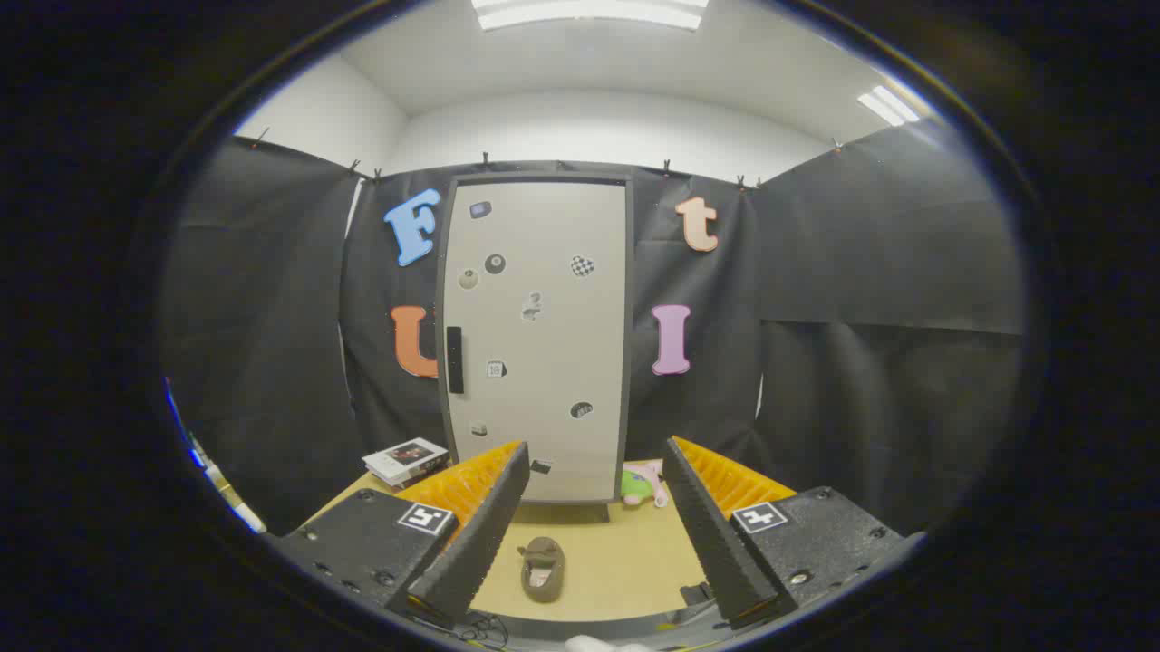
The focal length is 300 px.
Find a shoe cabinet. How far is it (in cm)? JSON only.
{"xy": [536, 335], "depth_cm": 56.3}
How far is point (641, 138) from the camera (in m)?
1.10
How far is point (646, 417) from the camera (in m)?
1.20
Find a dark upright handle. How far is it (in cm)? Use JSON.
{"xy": [454, 359], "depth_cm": 54.8}
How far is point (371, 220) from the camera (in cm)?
103.1
